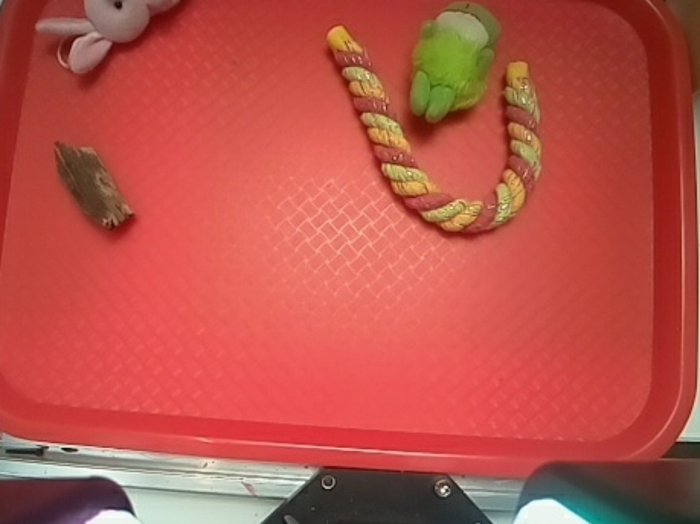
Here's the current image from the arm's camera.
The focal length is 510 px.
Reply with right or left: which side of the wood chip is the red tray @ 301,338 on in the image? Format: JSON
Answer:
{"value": "right"}
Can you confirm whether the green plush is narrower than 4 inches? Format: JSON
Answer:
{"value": true}
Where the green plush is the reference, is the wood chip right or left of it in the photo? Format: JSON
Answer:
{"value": "left"}
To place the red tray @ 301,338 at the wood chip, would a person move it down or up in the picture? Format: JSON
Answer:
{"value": "up"}
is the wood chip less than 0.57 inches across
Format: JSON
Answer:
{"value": false}
